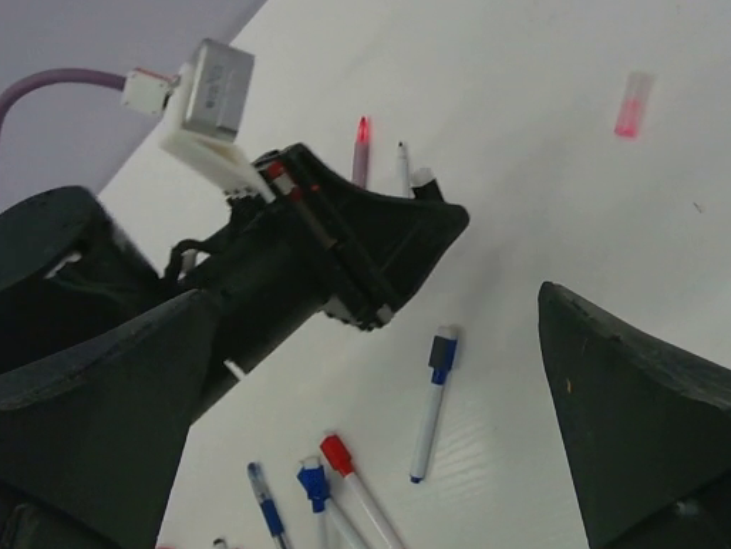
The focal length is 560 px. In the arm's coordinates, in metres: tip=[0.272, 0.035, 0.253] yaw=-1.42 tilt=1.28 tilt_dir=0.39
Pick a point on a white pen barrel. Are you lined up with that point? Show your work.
White pen barrel: at (437, 388)
Going straight down, the gripper lands at: (646, 358)
Offset right in the picture ≈ -0.142 m
Offset up in the picture ≈ -0.011 m
Picture right, in the arm's axes = (cos(yaw), sin(yaw)) = (cos(-1.42), sin(-1.42)) = (0.150, -0.989)
Picture up, in the arm's axes = (-sin(yaw), cos(yaw)) = (0.989, 0.150)
Move = offset right × picture right + offset up × picture up = -0.142 × (0.150, -0.989) + (-0.011) × (0.989, 0.150) = (-0.032, 0.139) m
Goal = tip + move = (0.272, 0.035) + (-0.032, 0.139) = (0.240, 0.174) m
Length of the move = √((-0.032)² + 0.139²) = 0.143 m
Lined up (within 0.02 m)? 0.143 ≥ 0.02, so no
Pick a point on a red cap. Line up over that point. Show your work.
Red cap: at (332, 445)
Going straight down, the gripper lands at: (646, 358)
Offset right in the picture ≈ -0.240 m
Offset up in the picture ≈ -0.050 m
Picture right, in the arm's axes = (cos(yaw), sin(yaw)) = (cos(-1.42), sin(-1.42)) = (0.150, -0.989)
Picture up, in the arm's axes = (-sin(yaw), cos(yaw)) = (0.989, 0.150)
Move = offset right × picture right + offset up × picture up = -0.240 × (0.150, -0.989) + (-0.050) × (0.989, 0.150) = (-0.085, 0.230) m
Goal = tip + move = (0.272, 0.035) + (-0.085, 0.230) = (0.187, 0.265) m
Length of the move = √((-0.085)² + 0.230²) = 0.245 m
Lined up before moving (within 0.02 m)? 0.245 ≥ 0.02, so no
